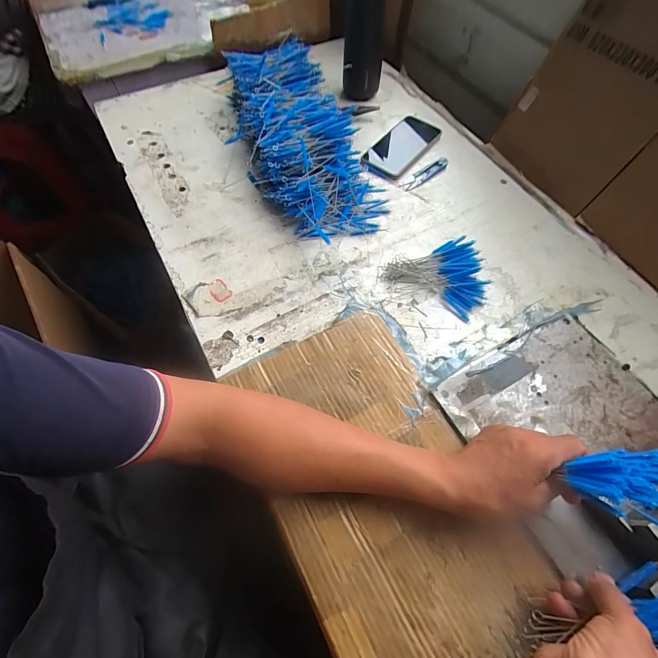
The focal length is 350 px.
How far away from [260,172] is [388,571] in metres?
0.557

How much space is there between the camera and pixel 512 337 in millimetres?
455

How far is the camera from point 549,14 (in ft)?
2.269

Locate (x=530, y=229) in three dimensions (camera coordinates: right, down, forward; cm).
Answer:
(32.2, -15.9, 55.7)

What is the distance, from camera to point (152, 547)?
0.400 meters

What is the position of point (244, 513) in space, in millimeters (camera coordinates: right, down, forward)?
(-109, 238, 448)

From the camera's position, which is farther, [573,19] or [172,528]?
[573,19]

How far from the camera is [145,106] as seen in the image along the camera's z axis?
2.264 ft

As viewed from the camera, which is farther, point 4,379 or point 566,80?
point 566,80

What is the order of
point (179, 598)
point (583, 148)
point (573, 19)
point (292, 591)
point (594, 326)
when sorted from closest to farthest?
point (179, 598) < point (292, 591) < point (594, 326) < point (573, 19) < point (583, 148)

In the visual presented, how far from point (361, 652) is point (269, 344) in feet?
1.040

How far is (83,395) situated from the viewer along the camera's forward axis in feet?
0.827

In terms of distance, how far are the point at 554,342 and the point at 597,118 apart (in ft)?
1.430

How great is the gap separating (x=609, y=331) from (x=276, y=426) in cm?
45.9

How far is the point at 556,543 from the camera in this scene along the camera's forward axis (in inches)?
13.45

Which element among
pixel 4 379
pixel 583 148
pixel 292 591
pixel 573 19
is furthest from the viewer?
pixel 583 148

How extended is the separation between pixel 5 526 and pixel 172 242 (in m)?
0.398

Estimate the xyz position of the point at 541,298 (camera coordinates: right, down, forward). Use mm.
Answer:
(299, -43, 492)

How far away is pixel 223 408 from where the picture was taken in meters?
0.323

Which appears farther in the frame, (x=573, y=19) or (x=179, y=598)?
(x=573, y=19)

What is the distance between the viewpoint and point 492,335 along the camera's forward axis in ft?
1.509

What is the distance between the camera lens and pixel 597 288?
0.499 metres

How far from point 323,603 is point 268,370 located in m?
0.237
